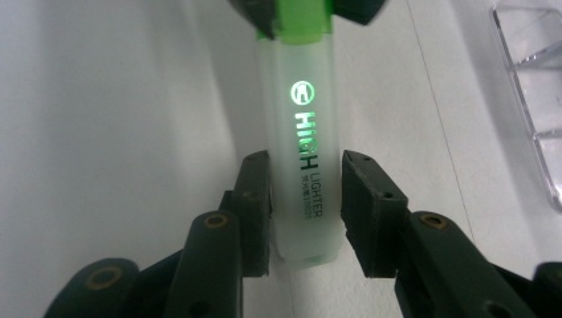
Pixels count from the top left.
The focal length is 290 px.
Quick one: point 410,231 or point 312,281, which is farther out from the camera?
Answer: I'd go with point 312,281.
Looking at this photo, what's the depth of point 211,206 in meters?
Answer: Around 0.115 m.
From where this photo was taken, how far away is point 60,166 in meters?
Answer: It's about 0.106 m away.
Compute the depth of point 241,171 in camera coordinates. In meters, please.
Answer: I'd estimate 0.083 m.
